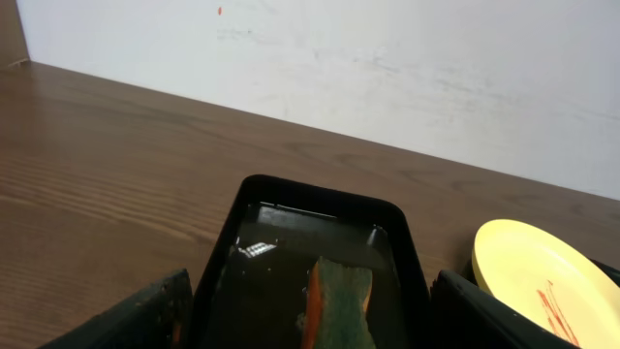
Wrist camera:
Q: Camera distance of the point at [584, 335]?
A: approximately 30.2 cm
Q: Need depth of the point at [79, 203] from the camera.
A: approximately 31.6 cm
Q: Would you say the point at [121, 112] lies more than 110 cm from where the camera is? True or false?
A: false
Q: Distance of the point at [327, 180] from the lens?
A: approximately 45.6 cm
